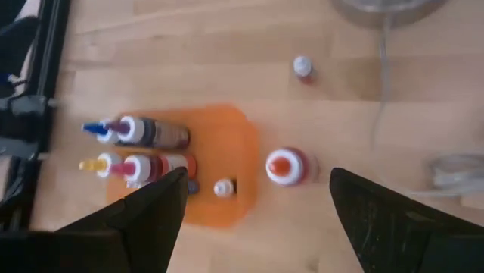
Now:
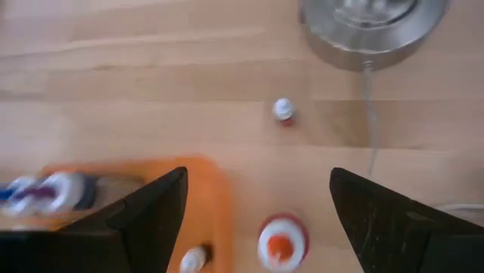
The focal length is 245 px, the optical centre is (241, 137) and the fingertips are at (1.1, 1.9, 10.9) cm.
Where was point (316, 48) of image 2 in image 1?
[339, 8]
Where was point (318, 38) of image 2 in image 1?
[342, 1]
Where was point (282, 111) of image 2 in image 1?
[299, 68]
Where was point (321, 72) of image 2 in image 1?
[344, 32]
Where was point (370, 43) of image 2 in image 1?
[389, 1]
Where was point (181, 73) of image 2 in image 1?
[219, 39]
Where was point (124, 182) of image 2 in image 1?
[172, 126]
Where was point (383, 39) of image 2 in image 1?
out of view
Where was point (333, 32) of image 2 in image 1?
out of view
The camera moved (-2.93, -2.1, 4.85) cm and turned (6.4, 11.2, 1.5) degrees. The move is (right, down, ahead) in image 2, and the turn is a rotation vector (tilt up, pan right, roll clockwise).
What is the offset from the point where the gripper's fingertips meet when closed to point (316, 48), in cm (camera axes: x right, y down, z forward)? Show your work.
Same point in image 1: (339, 8)
Lens distortion: small
With the camera's turn undone = (339, 8) rotated by (-6.4, -11.2, -1.5) degrees = (281, 45)
Shift in x = 281 - 316 = -35 px
Pixels from centre = 281 - 241 = 40 px
Depth = (focal length * move right - pixels from centre * move ahead) / shift = (245 * (-2.93) - 40 * 4.85) / (-35) = (-717.85 - 194) / (-35) = -911.85 / (-35) = 26.1 cm
Right of the camera = (x - centre x) * depth / focal length = (316 - 241) * 26.1 / 245 = 8.0 cm
Down from the camera = (y - centre y) * depth / focal length = (48 - 137) * 26.1 / 245 = -9.5 cm
Offset = (right, down, depth) - fingertips = (8.0, -9.5, 26.1) - (1.1, 1.9, 10.9) = (6.9, -11.4, 15.2) cm
Between the fingers? no
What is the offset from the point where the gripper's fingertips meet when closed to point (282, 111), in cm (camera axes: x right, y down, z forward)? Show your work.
Same point in image 1: (299, 68)
Lens distortion: small
With the camera's turn undone = (299, 68) rotated by (-6.4, -11.2, -1.5) degrees = (248, 97)
Shift in x = 248 - 282 = -34 px
Pixels from centre = 248 - 241 = 7 px
Depth = (focal length * move right - pixels from centre * move ahead) / shift = (245 * (-2.93) - 7 * 4.85) / (-34) = (-717.85 - 33.95) / (-34) = -751.8 / (-34) = 22.1 cm
Right of the camera = (x - centre x) * depth / focal length = (282 - 241) * 22.1 / 245 = 3.7 cm
Down from the camera = (y - centre y) * depth / focal length = (111 - 137) * 22.1 / 245 = -2.3 cm
Offset = (right, down, depth) - fingertips = (3.7, -2.3, 22.1) - (1.1, 1.9, 10.9) = (2.6, -4.2, 11.2) cm
Between the fingers? no
